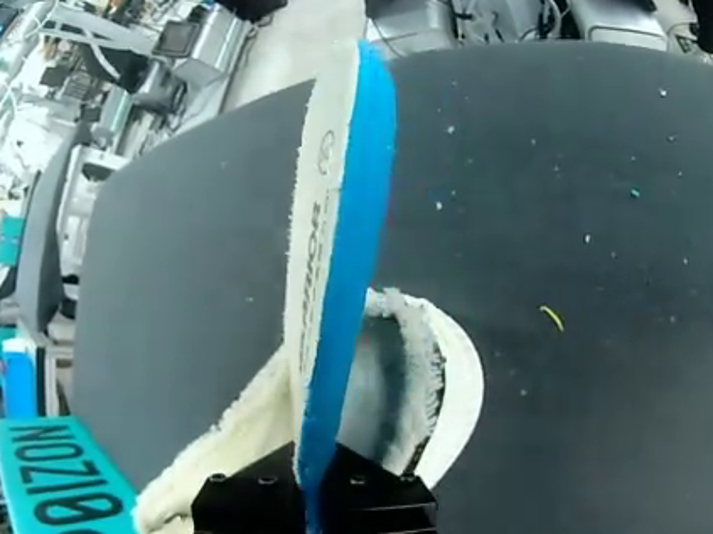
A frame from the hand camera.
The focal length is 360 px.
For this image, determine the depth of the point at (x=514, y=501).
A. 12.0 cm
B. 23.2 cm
A. 12.0 cm
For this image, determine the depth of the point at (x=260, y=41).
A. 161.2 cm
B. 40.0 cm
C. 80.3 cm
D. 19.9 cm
A. 161.2 cm
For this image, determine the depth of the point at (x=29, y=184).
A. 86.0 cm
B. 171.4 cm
B. 171.4 cm
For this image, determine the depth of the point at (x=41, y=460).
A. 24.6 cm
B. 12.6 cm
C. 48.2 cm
A. 24.6 cm
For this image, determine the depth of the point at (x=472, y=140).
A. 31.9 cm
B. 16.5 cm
B. 16.5 cm
